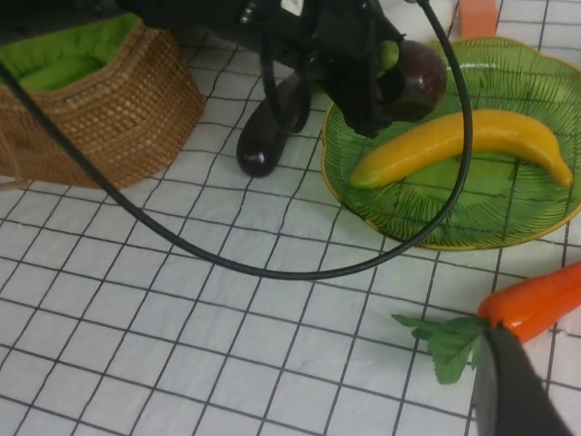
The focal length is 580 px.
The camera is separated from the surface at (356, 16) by 40.0 cm.
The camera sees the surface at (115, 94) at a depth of 51.9 cm.
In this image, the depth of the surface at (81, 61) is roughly 67.6 cm.
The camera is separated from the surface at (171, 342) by 49.0 cm.
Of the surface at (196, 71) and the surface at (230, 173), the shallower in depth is the surface at (230, 173).
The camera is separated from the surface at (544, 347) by 41.6 cm.
